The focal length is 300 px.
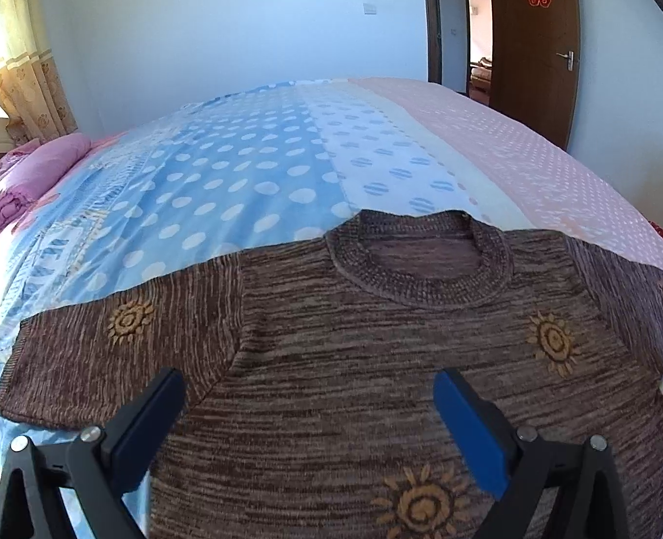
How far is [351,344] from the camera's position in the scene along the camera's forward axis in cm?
20.7

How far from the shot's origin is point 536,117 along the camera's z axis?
5.847 ft

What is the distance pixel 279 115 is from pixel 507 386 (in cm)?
72.8

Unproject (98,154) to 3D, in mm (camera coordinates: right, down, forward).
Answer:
(-834, -441, 784)

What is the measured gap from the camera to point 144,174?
49.4cm

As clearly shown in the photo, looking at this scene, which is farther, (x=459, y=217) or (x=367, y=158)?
(x=367, y=158)

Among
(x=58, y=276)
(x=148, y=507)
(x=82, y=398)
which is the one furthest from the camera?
(x=58, y=276)

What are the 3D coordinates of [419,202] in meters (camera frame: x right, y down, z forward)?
(0.106, -0.080, 0.340)

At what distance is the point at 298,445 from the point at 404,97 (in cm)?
90.4

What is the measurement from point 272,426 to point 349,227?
0.630 ft

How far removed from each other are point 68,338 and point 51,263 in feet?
0.686

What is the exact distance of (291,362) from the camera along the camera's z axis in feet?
0.654

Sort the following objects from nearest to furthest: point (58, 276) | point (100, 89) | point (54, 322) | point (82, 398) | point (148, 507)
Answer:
point (148, 507) < point (82, 398) < point (54, 322) < point (58, 276) < point (100, 89)

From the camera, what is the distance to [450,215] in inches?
11.96

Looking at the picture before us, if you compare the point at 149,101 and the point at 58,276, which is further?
the point at 149,101

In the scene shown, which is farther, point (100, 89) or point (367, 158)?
point (100, 89)

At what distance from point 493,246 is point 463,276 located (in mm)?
54

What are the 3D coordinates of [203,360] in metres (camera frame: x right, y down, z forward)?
(-0.096, 0.068, 0.204)

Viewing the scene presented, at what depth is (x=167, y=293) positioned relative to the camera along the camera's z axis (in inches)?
10.25

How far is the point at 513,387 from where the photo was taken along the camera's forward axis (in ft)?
0.556

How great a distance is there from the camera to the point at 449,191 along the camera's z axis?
14.11 inches

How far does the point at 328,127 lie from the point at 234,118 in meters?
0.333

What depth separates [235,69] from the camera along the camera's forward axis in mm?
1658
